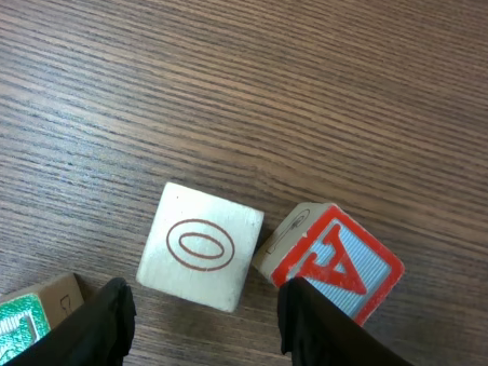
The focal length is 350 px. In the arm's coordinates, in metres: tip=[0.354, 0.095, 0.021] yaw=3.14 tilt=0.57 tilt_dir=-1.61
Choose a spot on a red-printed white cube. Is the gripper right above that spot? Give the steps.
Red-printed white cube: pixel (322, 248)
Going straight down, the gripper lands at: (207, 294)
Error right in the picture ≈ 0.032 m
Error up in the picture ≈ 0.013 m
Picture right, in the arm's axes = (cos(yaw), sin(yaw)) = (cos(3.14), sin(3.14)) = (-1.000, 0.002)
Picture up, in the arm's axes = (-sin(yaw), cos(yaw)) = (-0.002, -1.000)
Move = error right * picture right + error up * picture up = 0.032 * (-1.000, 0.002) + 0.013 * (-0.002, -1.000) = (-0.032, -0.013) m
Target = tip + move = (0.354, 0.095) + (-0.032, -0.013) = (0.322, 0.082) m
Distance to move = sqrt((-0.032)^2 + (-0.013)^2) = 0.035 m
Lined up (within 0.02 m)? 0.035 >= 0.02, so no
